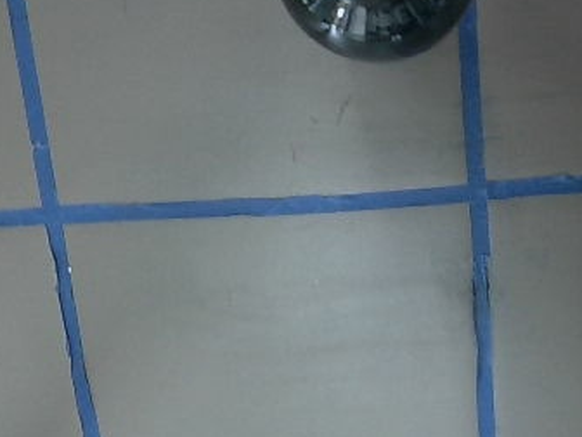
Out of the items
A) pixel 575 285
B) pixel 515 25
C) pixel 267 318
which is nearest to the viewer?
pixel 515 25

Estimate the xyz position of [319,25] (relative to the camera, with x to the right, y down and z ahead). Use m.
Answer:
(0.010, -0.067, 0.280)

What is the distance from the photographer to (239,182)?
454 mm

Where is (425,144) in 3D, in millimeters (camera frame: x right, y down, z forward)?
(73, -40, 433)

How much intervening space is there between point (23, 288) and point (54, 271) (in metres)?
0.02

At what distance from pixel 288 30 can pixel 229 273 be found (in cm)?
14.1

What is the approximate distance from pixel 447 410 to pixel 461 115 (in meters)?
0.17

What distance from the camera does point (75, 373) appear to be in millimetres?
498

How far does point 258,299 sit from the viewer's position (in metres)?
0.47

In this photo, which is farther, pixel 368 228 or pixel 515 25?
pixel 368 228

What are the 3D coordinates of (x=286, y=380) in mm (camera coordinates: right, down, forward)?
(-2, 96, 480)

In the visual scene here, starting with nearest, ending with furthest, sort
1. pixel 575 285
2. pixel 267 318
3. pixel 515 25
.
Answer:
pixel 515 25, pixel 575 285, pixel 267 318

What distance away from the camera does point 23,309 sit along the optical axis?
1.615 feet

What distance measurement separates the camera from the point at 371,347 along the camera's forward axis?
467mm

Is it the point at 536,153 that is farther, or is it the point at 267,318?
the point at 267,318

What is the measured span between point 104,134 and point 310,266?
0.444ft

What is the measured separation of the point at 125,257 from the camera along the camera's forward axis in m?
0.47

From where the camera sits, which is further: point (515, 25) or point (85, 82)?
point (85, 82)

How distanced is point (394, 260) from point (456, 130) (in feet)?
0.27

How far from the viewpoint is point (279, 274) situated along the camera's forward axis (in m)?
0.46

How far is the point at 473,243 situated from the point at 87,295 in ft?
0.74

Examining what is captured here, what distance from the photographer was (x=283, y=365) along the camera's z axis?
0.48 metres

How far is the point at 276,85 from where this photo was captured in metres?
0.44
